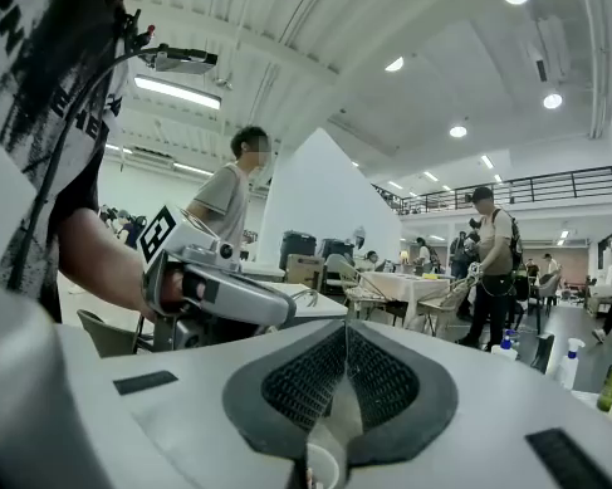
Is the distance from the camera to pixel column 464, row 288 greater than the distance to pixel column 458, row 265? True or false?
false
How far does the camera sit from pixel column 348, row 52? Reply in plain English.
Roughly 1.18m.
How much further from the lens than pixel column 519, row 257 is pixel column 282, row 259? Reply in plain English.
The gap is 2.00m.
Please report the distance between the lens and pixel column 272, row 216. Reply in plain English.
Around 2.99m.
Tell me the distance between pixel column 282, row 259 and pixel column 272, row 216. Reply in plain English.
Somewhere around 0.68m.
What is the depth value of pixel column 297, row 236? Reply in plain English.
Roughly 3.10m.
